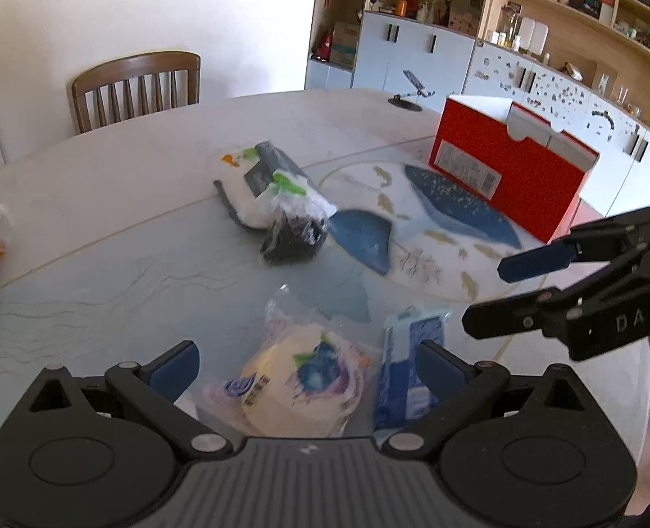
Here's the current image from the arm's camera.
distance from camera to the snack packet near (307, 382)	15.8 cm
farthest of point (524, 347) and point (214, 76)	Point (214, 76)
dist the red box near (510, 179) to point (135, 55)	114.7 cm
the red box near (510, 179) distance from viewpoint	37.2 cm
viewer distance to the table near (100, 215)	28.3 cm
